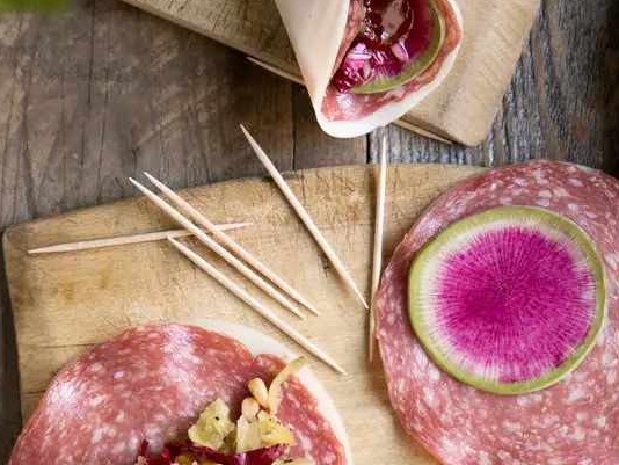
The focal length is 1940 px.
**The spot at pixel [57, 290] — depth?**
In camera coordinates, the spot at pixel [57, 290] has a depth of 22.0 inches.

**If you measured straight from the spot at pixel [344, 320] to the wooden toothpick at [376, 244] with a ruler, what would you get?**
The distance separating the spot at pixel [344, 320] and the wooden toothpick at [376, 244] is roughly 0.9 inches.

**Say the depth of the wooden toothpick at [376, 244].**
By my estimate, the wooden toothpick at [376, 244] is 22.1 inches from the camera.

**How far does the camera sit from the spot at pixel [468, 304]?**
From where the picture was taken, the spot at pixel [468, 304] is about 22.1 inches away.

